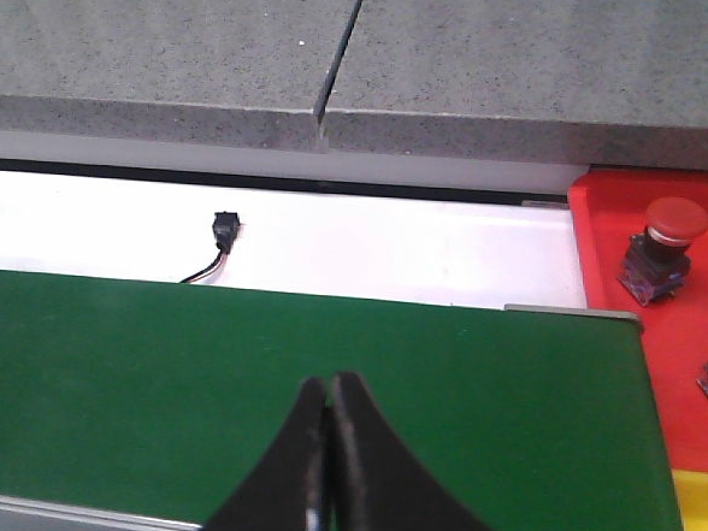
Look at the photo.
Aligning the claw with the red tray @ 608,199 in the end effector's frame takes 227 mm right and 54 mm down.
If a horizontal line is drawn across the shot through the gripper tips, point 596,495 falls below it.
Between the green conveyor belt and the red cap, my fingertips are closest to the green conveyor belt.
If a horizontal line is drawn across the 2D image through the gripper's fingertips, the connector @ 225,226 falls above it.
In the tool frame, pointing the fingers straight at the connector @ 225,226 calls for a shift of 91 mm left and 79 mm down.
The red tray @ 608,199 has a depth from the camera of 491 mm.
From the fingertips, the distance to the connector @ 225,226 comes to 403 mm.
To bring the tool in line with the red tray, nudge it right.
